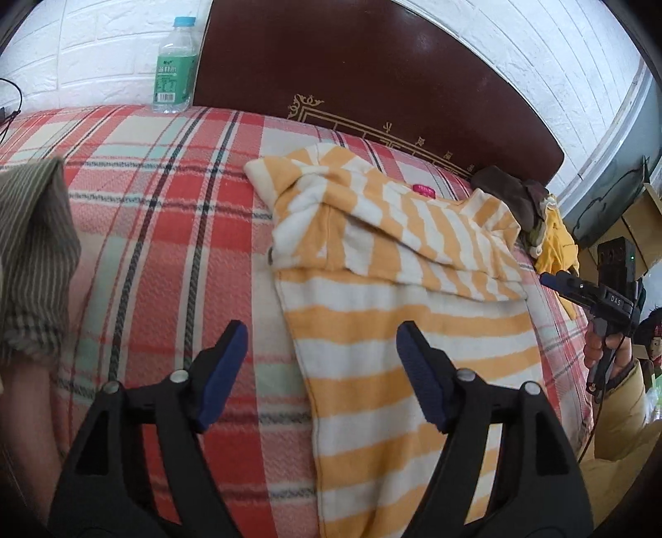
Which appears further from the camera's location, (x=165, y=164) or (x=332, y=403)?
(x=165, y=164)

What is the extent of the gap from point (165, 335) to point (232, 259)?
7.2 centimetres

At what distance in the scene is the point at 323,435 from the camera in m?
0.123

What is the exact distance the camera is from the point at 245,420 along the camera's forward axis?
0.117 meters

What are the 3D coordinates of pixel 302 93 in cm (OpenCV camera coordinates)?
(-3.0, -24.9, 31.8)

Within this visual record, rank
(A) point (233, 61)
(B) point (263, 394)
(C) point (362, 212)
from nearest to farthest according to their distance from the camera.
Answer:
(B) point (263, 394) < (C) point (362, 212) < (A) point (233, 61)

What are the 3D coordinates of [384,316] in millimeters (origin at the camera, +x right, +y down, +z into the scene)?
(46, 42, 184)

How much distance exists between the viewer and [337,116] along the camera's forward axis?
1.162ft

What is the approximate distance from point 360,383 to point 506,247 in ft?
1.042

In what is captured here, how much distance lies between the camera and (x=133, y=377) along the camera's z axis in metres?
0.105

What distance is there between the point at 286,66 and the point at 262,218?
0.827ft

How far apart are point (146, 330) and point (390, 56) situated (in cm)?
43.1

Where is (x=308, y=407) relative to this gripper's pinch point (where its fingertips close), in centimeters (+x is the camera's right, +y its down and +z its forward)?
(-0.8, 5.3, 0.3)

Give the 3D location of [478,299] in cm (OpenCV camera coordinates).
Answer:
(16.9, 4.1, 23.6)

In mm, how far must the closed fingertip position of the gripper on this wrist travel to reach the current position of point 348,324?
43

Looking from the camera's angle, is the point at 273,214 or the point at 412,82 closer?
the point at 273,214

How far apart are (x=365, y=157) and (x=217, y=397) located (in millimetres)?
332

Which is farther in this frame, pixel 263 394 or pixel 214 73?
pixel 214 73

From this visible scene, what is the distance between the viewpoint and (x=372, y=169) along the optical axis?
28.4 centimetres

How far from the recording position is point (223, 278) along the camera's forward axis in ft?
0.538

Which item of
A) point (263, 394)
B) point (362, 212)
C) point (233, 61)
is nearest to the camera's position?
point (263, 394)

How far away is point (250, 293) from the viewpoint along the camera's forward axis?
16.5 centimetres

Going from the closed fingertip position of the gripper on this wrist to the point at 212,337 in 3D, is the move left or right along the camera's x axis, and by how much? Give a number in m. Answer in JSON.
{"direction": "left", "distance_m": 0.066}

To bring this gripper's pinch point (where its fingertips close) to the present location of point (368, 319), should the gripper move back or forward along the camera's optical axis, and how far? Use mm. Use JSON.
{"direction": "forward", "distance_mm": 47}

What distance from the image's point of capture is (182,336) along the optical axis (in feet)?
0.433

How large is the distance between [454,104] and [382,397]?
0.452 m

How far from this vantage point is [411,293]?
20.0 cm
